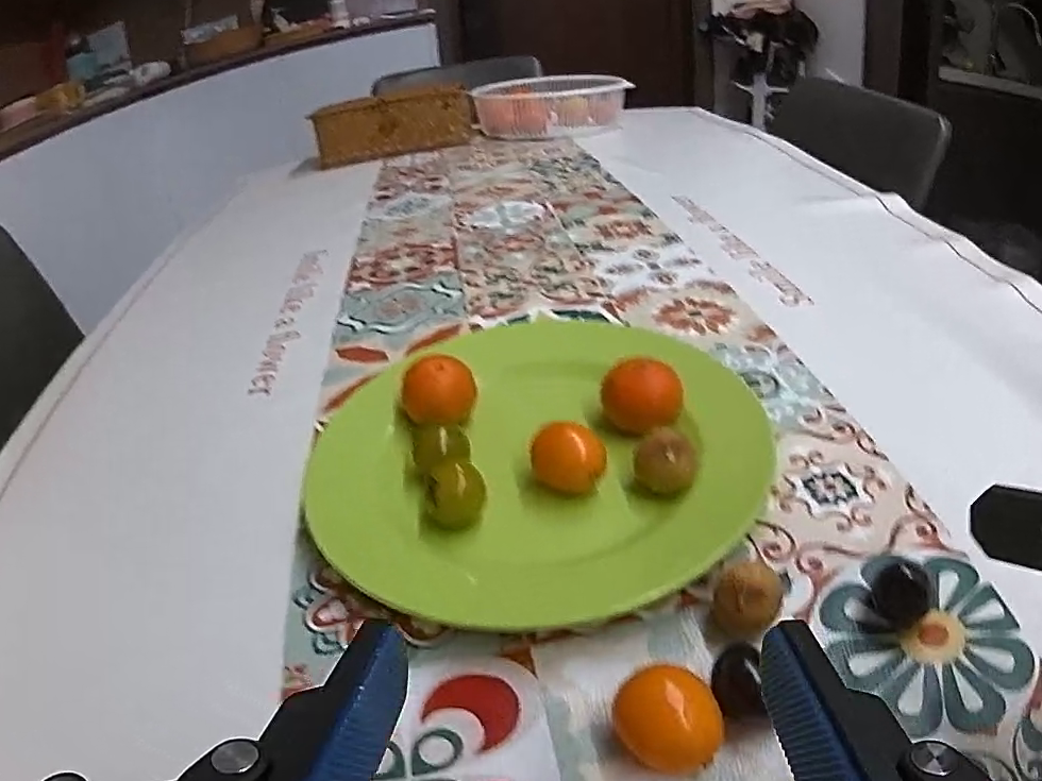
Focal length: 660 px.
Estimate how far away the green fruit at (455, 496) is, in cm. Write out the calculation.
Real span ≈ 2.9 cm
Edge pixels: (455, 459), (455, 528)
Span in the image = 528 − 459 = 69 px
Depth = focal length × real span / span in the image = 660 × 2.9 / 69 = 27.7 cm
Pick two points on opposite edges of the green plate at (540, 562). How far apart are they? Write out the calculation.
Real span ≈ 21.2 cm
Edge pixels: (304, 511), (773, 439)
Span in the image = √((773 − 304)² + (511 − 439)²) = 474 px
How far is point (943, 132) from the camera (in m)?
0.59
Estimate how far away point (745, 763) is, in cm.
19.2
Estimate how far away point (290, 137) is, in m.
1.64
